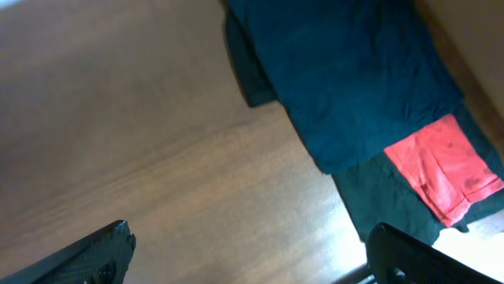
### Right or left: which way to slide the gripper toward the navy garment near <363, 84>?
Right.

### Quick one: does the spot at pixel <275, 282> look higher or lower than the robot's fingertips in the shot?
Lower.

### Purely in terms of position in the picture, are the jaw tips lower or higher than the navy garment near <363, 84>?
Lower.

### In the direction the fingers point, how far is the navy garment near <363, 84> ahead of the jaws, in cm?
38.5 cm.

